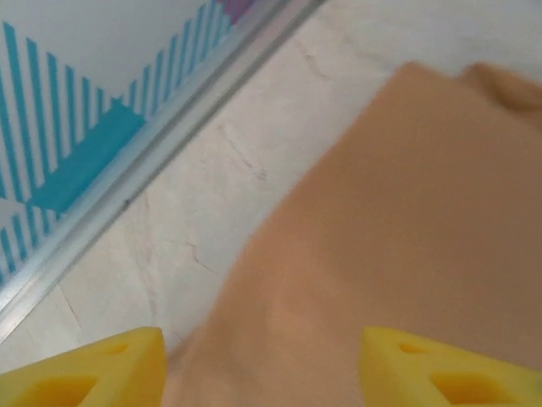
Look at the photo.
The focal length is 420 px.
What depth would a depth sensor at the camera report for the point at 413,253?
16.9 cm.
Which is further off, the point at 62,37 or the point at 58,278?
The point at 58,278.
What distance separates the point at 399,145 from the point at 315,77?
5.2 cm.
